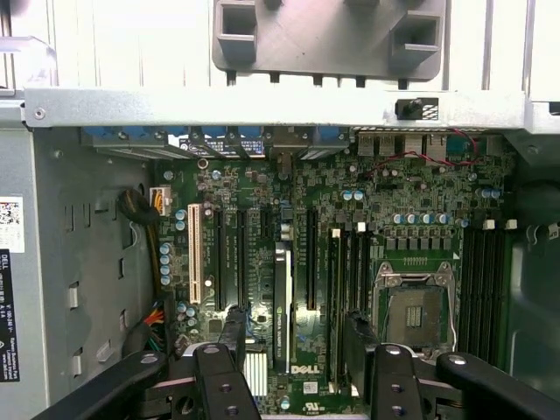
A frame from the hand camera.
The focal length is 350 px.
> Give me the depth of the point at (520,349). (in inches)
Approximately 12.2 in.
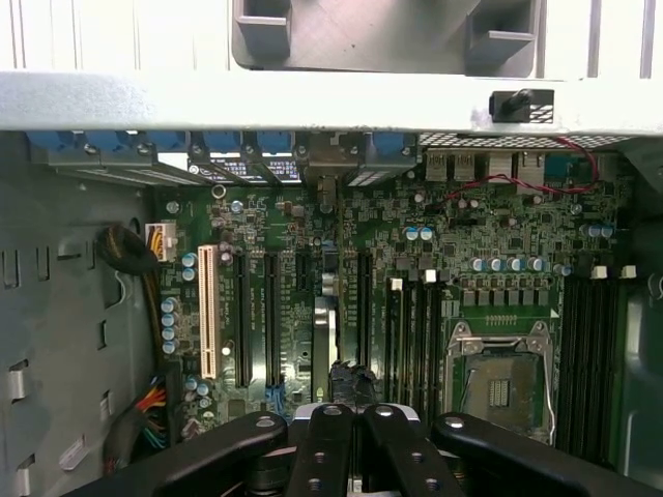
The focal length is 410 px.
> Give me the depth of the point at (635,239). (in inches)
Approximately 10.9 in.
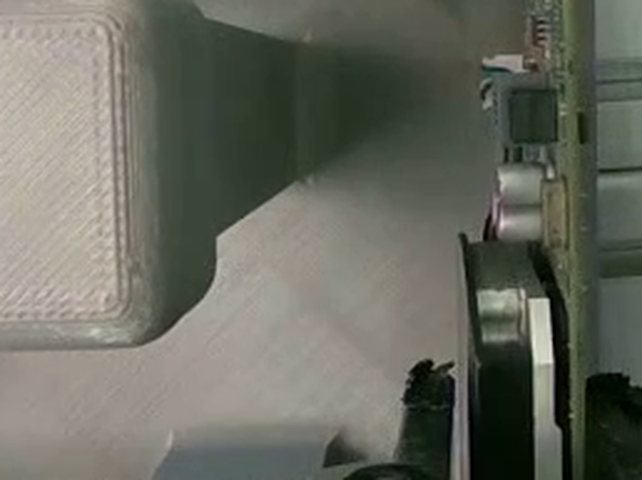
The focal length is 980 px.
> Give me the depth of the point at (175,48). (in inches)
Approximately 3.1 in.
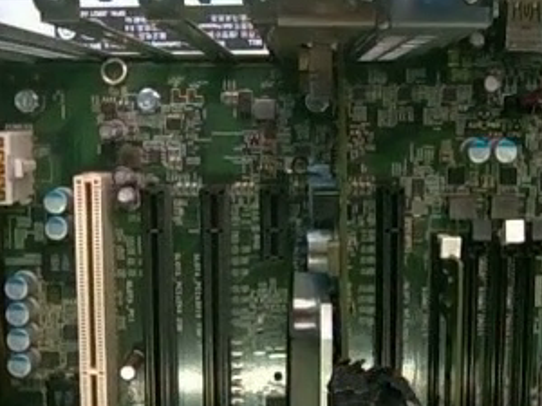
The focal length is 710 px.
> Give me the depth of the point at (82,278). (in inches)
Approximately 9.7 in.
